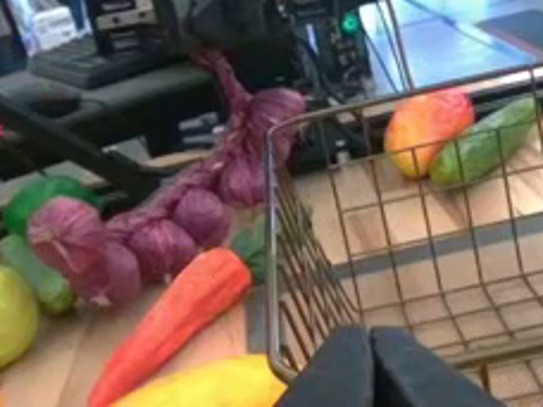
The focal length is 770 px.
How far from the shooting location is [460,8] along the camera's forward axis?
535.5cm

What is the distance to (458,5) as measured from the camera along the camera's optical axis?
538.3cm

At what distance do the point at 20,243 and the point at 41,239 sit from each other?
126mm

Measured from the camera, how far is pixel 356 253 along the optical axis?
55.7cm

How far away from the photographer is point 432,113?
2.211 feet

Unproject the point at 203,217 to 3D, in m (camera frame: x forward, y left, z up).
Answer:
(0.604, 0.052, -0.012)

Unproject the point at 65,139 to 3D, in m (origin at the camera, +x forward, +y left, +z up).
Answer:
(0.740, 0.194, 0.060)

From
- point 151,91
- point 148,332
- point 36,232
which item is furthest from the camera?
point 151,91

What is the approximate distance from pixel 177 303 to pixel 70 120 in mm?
546

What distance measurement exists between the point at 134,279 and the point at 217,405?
225mm

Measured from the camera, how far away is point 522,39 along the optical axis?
14.909 ft

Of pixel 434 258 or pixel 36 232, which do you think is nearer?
pixel 434 258

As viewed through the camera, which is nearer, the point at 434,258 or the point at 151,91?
the point at 434,258

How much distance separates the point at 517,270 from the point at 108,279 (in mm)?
277

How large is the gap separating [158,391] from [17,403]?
167 mm

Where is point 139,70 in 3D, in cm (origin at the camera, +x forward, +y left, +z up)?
(111.2, 18.7, 18.9)

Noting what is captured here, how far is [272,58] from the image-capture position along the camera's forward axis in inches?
28.10

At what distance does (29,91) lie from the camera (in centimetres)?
100.6

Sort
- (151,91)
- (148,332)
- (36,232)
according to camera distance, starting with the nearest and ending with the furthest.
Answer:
1. (148,332)
2. (36,232)
3. (151,91)

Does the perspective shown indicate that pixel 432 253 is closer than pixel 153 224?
Yes

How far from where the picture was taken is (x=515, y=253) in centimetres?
49.4

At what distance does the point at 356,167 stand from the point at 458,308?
0.973ft

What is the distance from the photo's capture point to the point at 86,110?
98.8 cm
